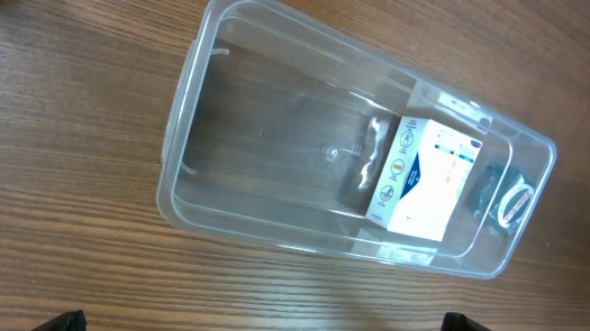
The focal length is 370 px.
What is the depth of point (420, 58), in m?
0.344
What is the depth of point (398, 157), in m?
0.342
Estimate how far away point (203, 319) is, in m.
0.343
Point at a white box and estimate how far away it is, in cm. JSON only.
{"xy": [435, 150], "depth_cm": 32.7}
